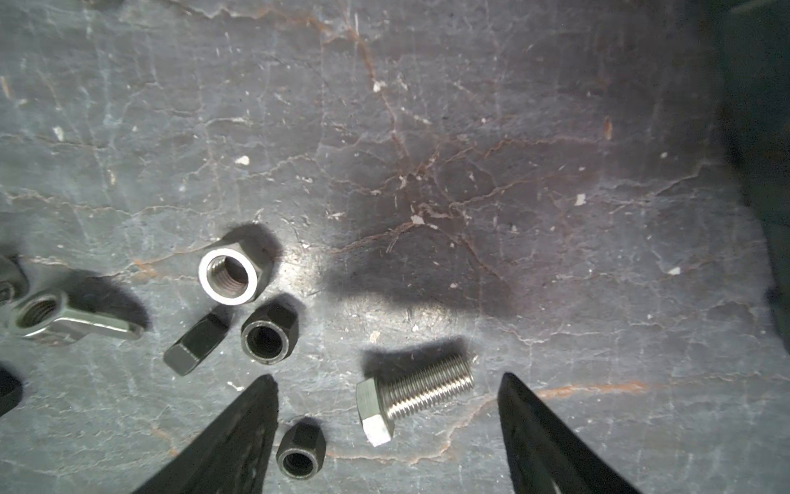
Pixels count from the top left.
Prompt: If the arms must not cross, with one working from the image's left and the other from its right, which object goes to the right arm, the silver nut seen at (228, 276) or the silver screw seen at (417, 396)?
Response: the silver screw

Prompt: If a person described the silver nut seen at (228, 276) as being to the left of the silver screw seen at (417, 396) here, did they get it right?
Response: yes

